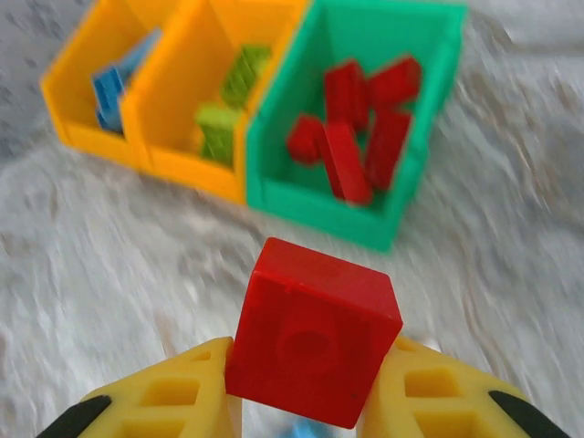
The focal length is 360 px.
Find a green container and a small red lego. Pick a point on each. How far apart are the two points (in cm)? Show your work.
Green container: at (374, 32), depth ≈ 29.2 cm
Small red lego: at (388, 139), depth ≈ 28.8 cm
Gap across the image ≈ 9.0 cm
Depth gap = 29.2 − 28.8 = 0.4 cm
Total distance = √(gap across the image² + depth gap²) = √(9.0² + 0.4²) = 9.0 cm
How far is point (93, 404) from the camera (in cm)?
6.0
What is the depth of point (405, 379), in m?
0.069
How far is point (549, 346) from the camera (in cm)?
23.3
